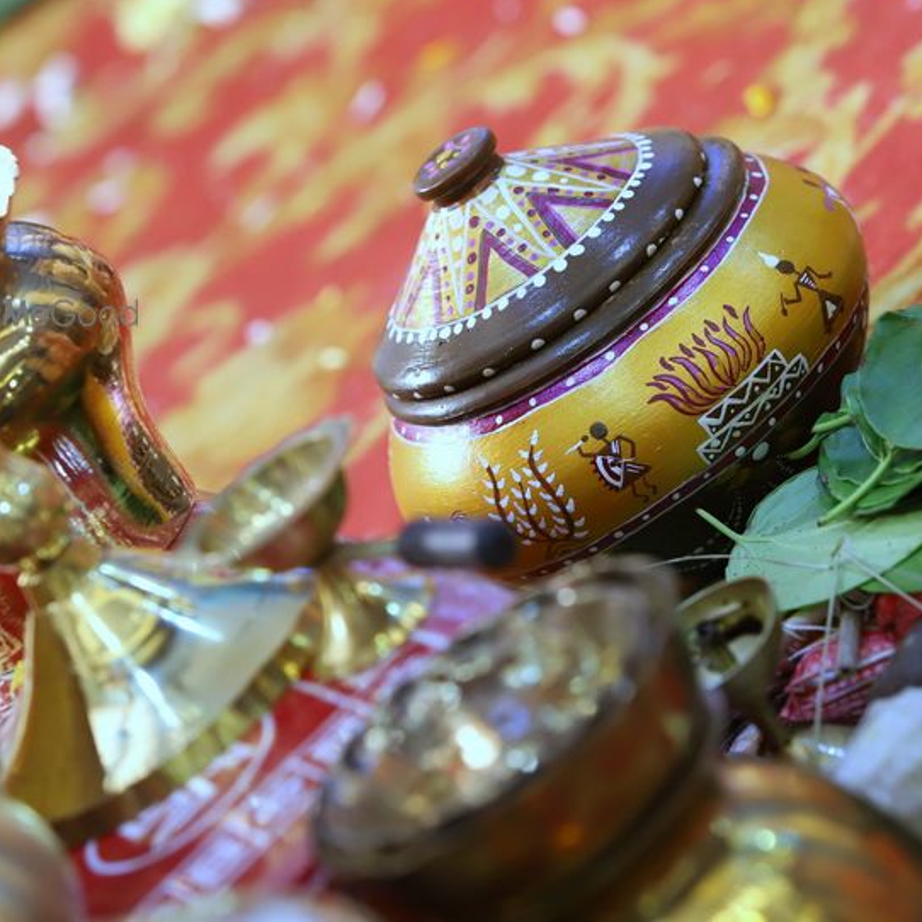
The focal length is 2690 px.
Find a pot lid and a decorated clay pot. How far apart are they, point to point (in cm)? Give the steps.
Pot lid: at (540, 257), depth ≈ 77.0 cm
Decorated clay pot: at (613, 334), depth ≈ 76.7 cm
Offset in the image plane ≈ 3.0 cm
Depth offset = 77.0 - 76.7 = 0.3 cm
Total distance = sqrt(offset in the image plane^2 + depth offset^2) = sqrt(3.0^2 + 0.3^2) = 3.0 cm
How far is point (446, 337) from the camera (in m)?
0.78
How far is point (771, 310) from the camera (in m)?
0.77
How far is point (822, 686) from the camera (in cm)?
70.7
